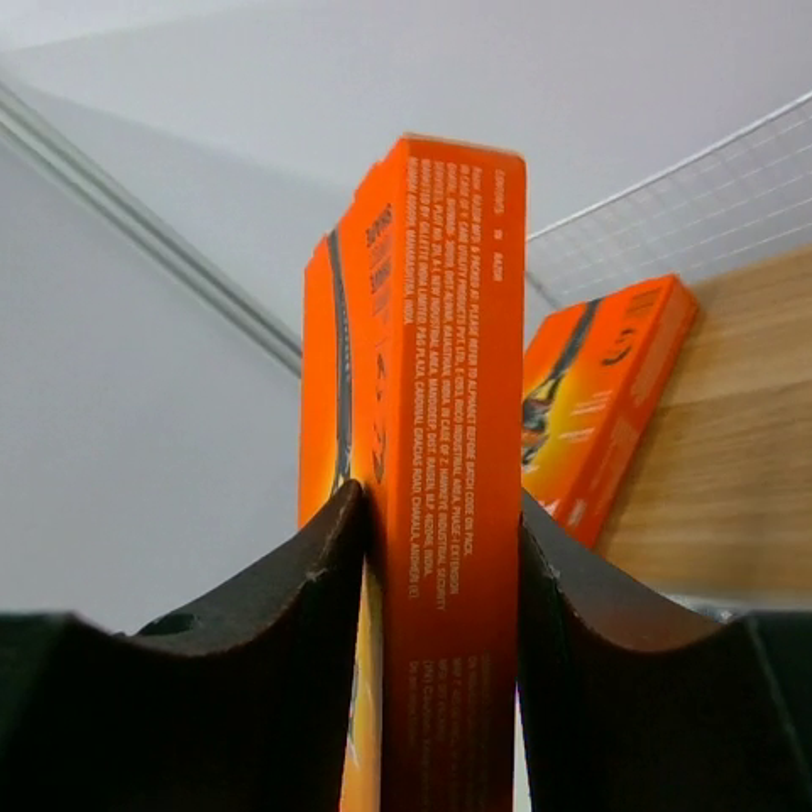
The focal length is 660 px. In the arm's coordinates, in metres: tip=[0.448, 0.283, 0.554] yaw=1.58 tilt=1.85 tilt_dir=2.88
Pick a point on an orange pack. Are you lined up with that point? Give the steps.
Orange pack: pixel (411, 381)
Going straight down, the gripper lands at: (431, 499)
Gap right in the image ≈ 0.026 m (measured in the arm's xy plane; from this camera angle, the point appears left of the landing spot)
Gap up in the image ≈ -0.022 m (measured in the arm's xy plane; from this camera angle, the point appears above the landing spot)
Image right, in the arm's axes = (cos(yaw), sin(yaw)) = (cos(1.58), sin(1.58)) = (-0.009, 1.000)
Image up, in the arm's axes = (-sin(yaw), cos(yaw)) = (-1.000, -0.009)
Move = gap right * image right + gap up * image up = 0.026 * (-0.009, 1.000) + (-0.022) * (-1.000, -0.009) = (0.022, 0.026) m
New position = tip + move = (0.448, 0.283) + (0.022, 0.026) = (0.470, 0.309) m
Length of the move = sqrt(0.022^2 + 0.026^2) = 0.034 m
Lined up (within 0.02 m)? 0.034 >= 0.02, so no
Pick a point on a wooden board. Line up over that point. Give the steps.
Wooden board: pixel (809, 466)
Going straight down, the gripper lands at: (431, 499)
Gap right in the image ≈ 0.071 m
Gap up in the image ≈ 0.076 m
Image right, in the arm's axes = (cos(yaw), sin(yaw)) = (cos(1.58), sin(1.58)) = (-0.009, 1.000)
Image up, in the arm's axes = (-sin(yaw), cos(yaw)) = (-1.000, -0.009)
Move = gap right * image right + gap up * image up = 0.071 * (-0.009, 1.000) + 0.076 * (-1.000, -0.009) = (-0.077, 0.070) m
New position = tip + move = (0.448, 0.283) + (-0.077, 0.070) = (0.371, 0.353) m
Length of the move = sqrt((-0.077)^2 + 0.070^2) = 0.104 m
Lined up before the move (within 0.02 m)? 0.104 >= 0.02, so no
